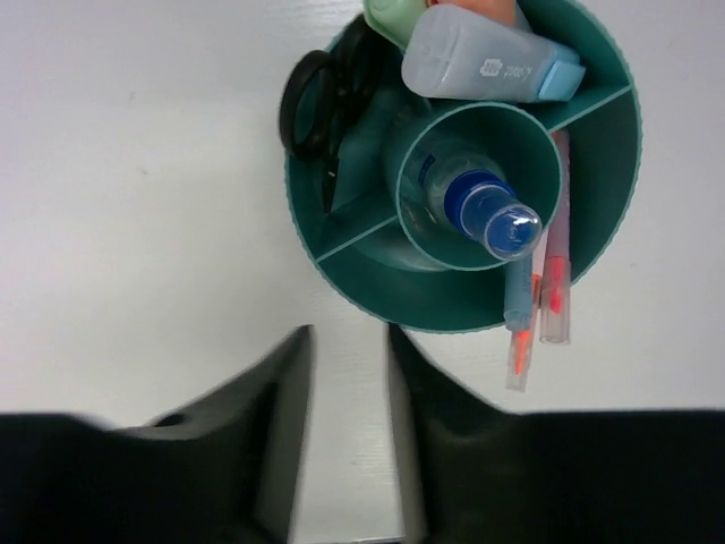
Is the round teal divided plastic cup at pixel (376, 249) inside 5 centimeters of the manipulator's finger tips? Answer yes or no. No.
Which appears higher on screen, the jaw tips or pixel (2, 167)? Pixel (2, 167).
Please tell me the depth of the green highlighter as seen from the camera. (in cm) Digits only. 13.9
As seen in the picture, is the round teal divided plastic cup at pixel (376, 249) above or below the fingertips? Above.
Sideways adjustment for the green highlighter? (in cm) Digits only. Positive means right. +1.4
